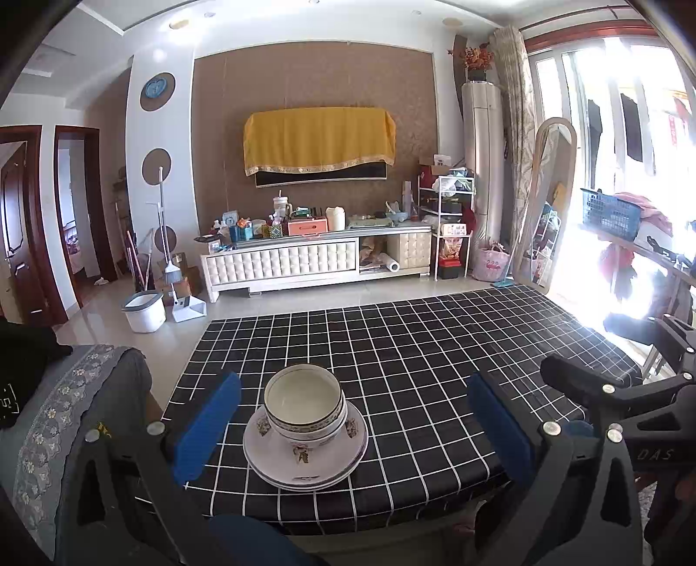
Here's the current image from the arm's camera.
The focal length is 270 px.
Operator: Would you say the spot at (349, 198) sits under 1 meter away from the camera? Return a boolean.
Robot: false
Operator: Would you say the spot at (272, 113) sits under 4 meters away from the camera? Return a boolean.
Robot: true
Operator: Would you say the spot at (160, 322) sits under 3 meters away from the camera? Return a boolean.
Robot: true
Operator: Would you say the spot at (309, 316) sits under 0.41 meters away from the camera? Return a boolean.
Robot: false
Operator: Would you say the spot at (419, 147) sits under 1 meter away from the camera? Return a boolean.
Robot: false
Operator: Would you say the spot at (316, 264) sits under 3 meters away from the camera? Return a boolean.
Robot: true
